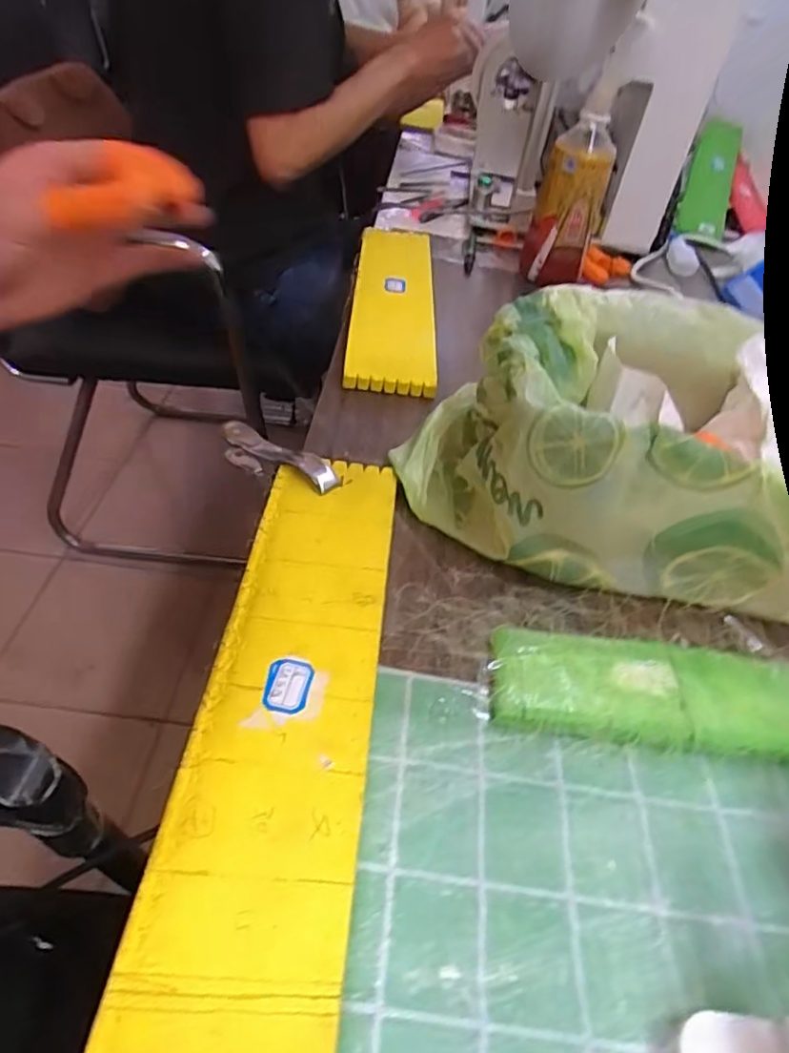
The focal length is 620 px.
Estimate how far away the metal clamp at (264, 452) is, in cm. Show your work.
Edge pixels: (222, 433), (339, 486)
Real size: about 9.2 cm
Size in the image = sqrt((339 - 222)^2 + (486 - 433)^2) = 128 px
Distance from the camera = focal length * real size / size in the image = 620 * 9.2 / 128 = 44.6 cm
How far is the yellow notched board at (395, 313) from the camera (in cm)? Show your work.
Edge pixels: (406, 232), (387, 394)
Real size: about 16.9 cm
Size in the image = sqrt((406 - 387)^2 + (394 - 232)^2) = 163 px
Distance from the camera = focal length * real size / size in the image = 620 * 16.9 / 163 = 64.3 cm
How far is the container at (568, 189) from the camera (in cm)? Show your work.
Edge pixels: (592, 113), (544, 286)
Real size: about 20.0 cm
Size in the image = sqrt((592 - 544)^2 + (286 - 113)^2) = 180 px
Distance from the camera = focal length * real size / size in the image = 620 * 20.0 / 180 = 68.9 cm
